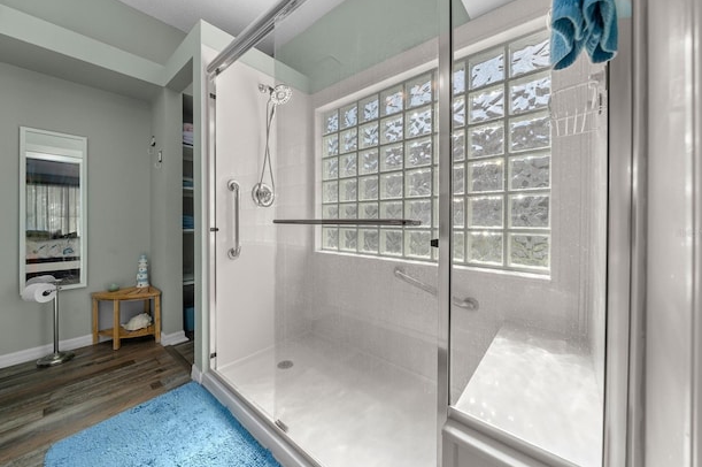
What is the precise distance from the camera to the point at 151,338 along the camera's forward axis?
2552 millimetres

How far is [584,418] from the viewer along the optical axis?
29.1 inches

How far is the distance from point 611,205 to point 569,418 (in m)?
0.57

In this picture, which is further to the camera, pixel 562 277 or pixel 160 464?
pixel 160 464

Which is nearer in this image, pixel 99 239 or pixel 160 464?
pixel 160 464

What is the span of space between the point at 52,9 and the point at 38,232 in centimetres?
165

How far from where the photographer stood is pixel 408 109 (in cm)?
138

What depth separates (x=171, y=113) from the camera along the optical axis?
2481 millimetres

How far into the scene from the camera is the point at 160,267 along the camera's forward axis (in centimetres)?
254

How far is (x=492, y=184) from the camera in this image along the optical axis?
130cm

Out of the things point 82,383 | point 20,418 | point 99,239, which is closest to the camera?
point 20,418

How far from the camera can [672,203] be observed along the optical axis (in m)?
0.46

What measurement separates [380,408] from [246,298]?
1.16m

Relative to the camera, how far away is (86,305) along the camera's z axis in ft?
7.87

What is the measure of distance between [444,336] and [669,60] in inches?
31.6

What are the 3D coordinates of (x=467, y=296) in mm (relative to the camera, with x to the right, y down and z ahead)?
(454, 245, 1116)

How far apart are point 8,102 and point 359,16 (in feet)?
8.47

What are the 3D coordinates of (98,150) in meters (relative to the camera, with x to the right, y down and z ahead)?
(-2.18, -0.72, 2.42)

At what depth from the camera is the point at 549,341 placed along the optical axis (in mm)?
1039

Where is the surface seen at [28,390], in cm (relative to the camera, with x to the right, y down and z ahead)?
(-201, 98, 175)

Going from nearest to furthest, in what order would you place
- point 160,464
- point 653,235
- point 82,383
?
point 653,235 < point 160,464 < point 82,383

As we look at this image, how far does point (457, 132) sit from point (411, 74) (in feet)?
1.52
